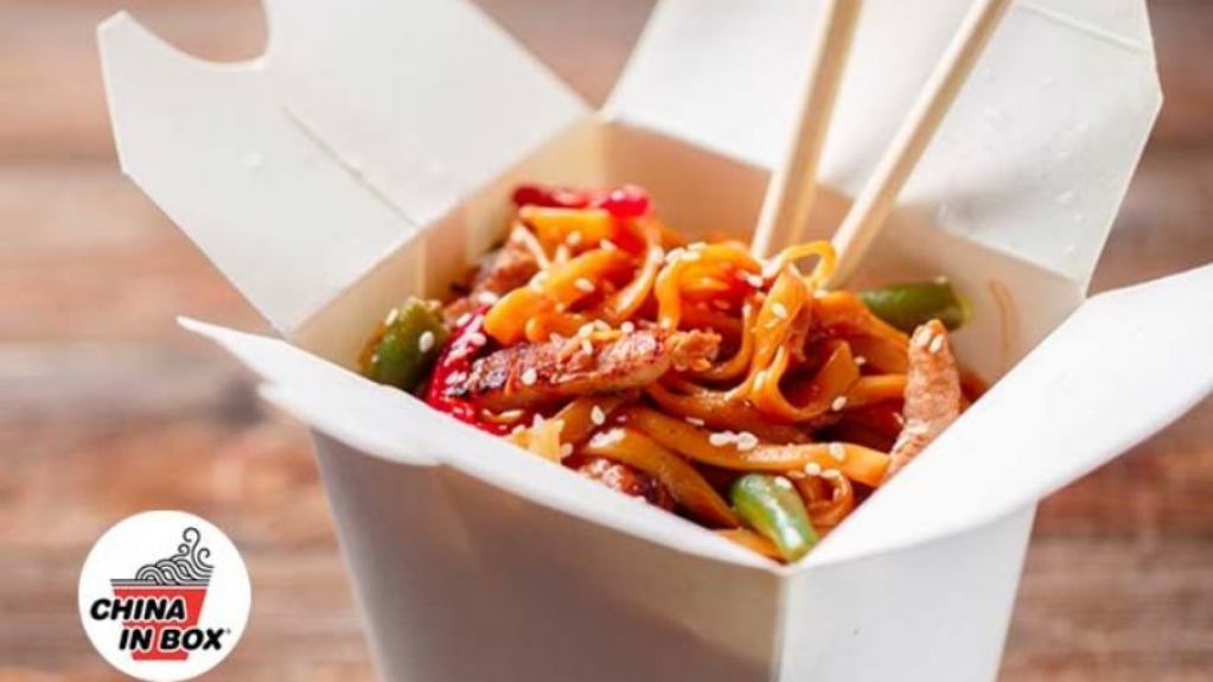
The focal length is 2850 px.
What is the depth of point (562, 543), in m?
0.419
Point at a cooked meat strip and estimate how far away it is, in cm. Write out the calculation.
Location: (582, 368)
Opposite edges: (449, 389), (719, 344)
Apparent size = sqrt((719 - 449)^2 + (389 - 344)^2) = 274 px
Actual size: about 4.4 cm
Depth = focal length * actual size / apparent size = 2850 * 4.4 / 274 = 45.8 cm
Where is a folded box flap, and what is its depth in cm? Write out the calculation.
Location: (449, 446)
Opposite edges: (182, 324), (774, 567)
Apparent size = sqrt((774 - 182)^2 + (567 - 324)^2) = 640 px
Actual size: about 9.0 cm
Depth = focal length * actual size / apparent size = 2850 * 9.0 / 640 = 40.1 cm
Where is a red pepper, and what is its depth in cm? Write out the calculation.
Location: (586, 199)
Opposite edges: (515, 195), (649, 203)
Apparent size = sqrt((649 - 515)^2 + (203 - 195)^2) = 134 px
Actual size: about 2.4 cm
Depth = focal length * actual size / apparent size = 2850 * 2.4 / 134 = 51.0 cm
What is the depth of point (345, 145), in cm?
50.1
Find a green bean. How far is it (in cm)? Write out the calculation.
Location: (918, 305)
Opposite edges: (860, 299), (971, 310)
Apparent size = sqrt((971 - 860)^2 + (310 - 299)^2) = 112 px
Actual size: about 2.0 cm
Depth = focal length * actual size / apparent size = 2850 * 2.0 / 112 = 50.9 cm
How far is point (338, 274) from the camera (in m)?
0.486
